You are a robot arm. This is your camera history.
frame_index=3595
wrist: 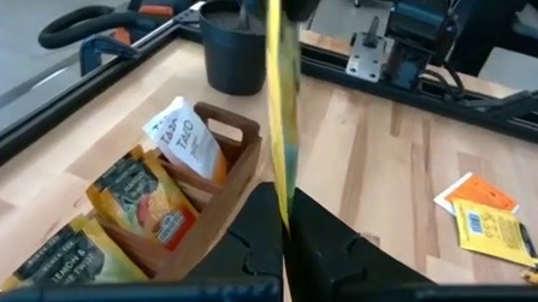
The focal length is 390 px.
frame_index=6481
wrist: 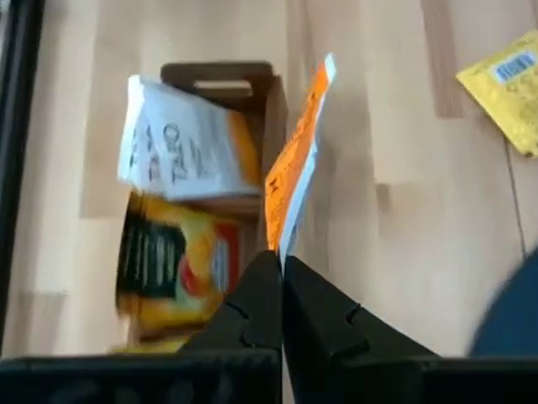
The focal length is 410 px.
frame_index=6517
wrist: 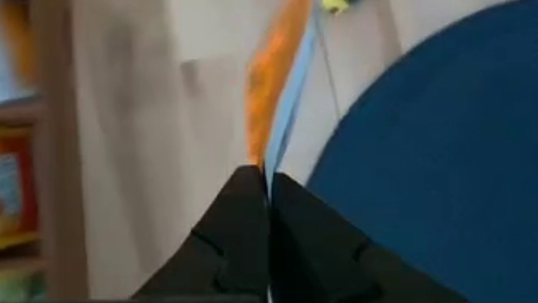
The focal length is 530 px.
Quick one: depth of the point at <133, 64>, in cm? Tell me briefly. Approximately 31.2cm.
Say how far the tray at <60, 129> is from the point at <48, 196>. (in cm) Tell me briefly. It's about 3.9cm.
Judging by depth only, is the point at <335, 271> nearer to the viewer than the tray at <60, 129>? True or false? true
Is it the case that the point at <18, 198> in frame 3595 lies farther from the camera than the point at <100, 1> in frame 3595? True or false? false
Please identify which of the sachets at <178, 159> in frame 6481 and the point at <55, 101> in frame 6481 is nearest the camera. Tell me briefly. The sachets at <178, 159> in frame 6481, by the look of it.
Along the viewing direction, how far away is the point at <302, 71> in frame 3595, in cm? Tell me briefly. It's roughly 60.8cm from the lens.
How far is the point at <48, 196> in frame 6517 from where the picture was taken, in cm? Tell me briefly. Approximately 26.5cm.
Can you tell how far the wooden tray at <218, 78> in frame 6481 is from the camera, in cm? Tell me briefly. The camera is 24.5cm from the wooden tray at <218, 78> in frame 6481.
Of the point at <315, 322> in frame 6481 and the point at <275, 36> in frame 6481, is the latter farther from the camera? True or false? true
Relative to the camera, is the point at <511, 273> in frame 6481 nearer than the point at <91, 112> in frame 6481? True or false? true
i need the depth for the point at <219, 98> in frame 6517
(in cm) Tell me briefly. The point at <219, 98> in frame 6517 sits about 31.4cm away.
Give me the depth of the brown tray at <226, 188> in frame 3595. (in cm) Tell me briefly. Around 33.3cm.
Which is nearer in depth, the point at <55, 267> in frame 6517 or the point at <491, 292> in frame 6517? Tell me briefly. It looks like the point at <55, 267> in frame 6517 is nearer.
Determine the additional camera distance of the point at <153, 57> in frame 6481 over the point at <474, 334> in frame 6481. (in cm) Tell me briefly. Something like 7.3cm.
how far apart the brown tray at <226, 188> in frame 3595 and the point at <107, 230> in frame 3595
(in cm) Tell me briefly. About 10.2cm, straight-line.
